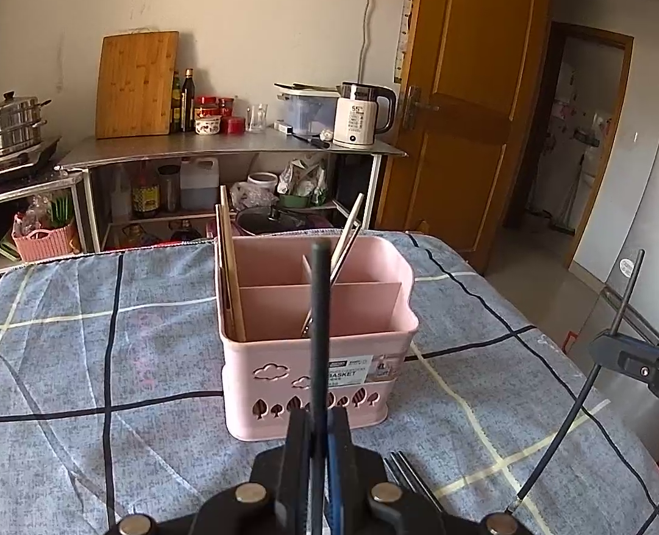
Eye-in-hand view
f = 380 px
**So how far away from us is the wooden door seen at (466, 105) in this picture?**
57.3 in

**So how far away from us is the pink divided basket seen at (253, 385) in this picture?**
10.1 in

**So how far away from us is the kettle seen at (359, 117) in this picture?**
48.1 in

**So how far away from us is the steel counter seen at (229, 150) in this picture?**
43.8 in

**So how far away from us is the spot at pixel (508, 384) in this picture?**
14.8 in

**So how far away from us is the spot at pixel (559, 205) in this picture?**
133.9 in

